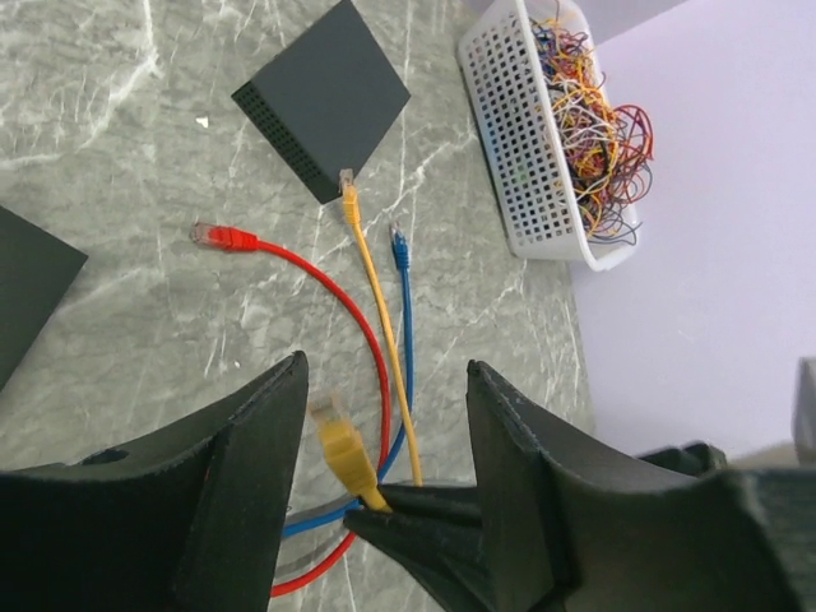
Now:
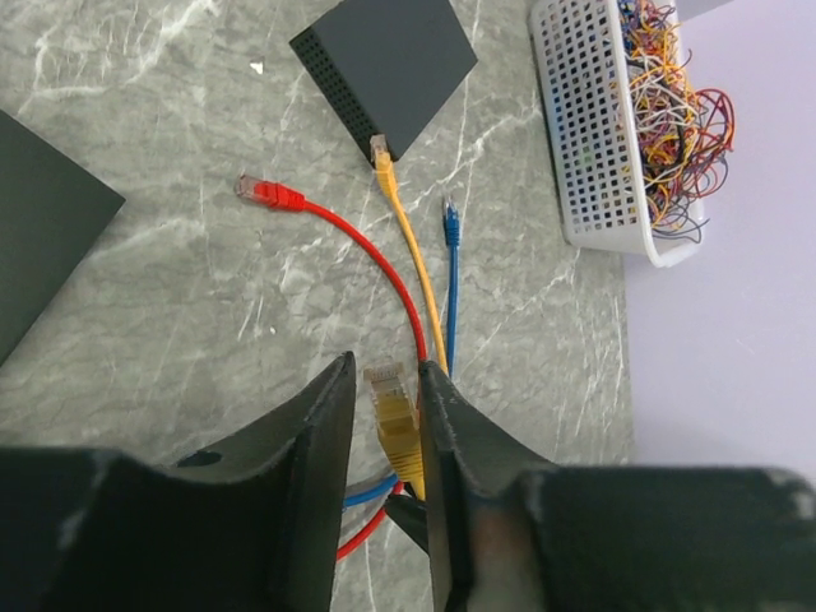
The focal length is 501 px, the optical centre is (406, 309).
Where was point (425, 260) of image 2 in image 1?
[379, 285]
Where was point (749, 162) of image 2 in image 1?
[671, 167]
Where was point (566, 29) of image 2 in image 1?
[491, 61]
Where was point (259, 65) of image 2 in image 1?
[204, 119]
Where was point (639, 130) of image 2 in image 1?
[566, 147]
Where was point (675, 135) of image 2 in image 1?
[600, 149]
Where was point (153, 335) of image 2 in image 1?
[123, 380]
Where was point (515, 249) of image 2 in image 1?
[464, 266]
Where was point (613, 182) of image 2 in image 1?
[548, 197]
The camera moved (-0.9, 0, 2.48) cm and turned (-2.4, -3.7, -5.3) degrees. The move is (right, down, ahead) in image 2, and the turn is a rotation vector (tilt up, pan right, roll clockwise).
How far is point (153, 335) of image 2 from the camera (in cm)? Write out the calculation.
Match in image 1: (123, 380)
Lens distortion: small
Corrected for the turn = (123, 380) rotated by (2.4, 3.7, 5.3) degrees = (161, 333)
Disparity in x = 161 - 153 = 8 px, too small to triangulate
Depth by eye ≈ 24.4 cm
